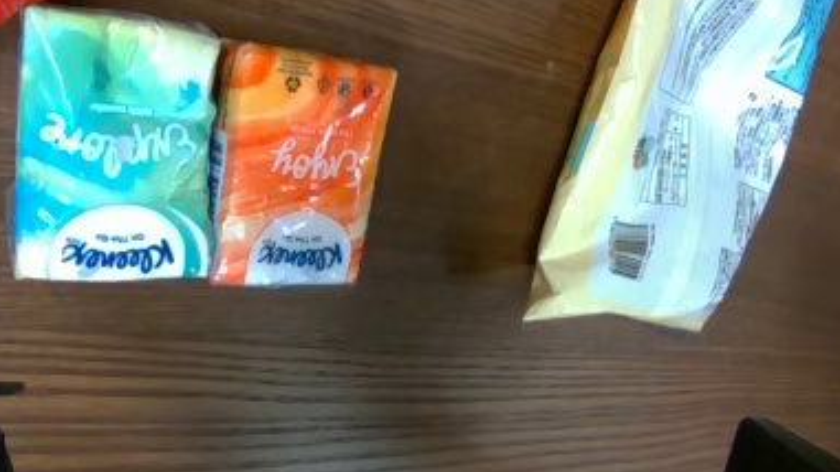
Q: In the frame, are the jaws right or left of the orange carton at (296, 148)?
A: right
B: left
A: A
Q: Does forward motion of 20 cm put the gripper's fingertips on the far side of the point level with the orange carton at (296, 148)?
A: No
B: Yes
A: B
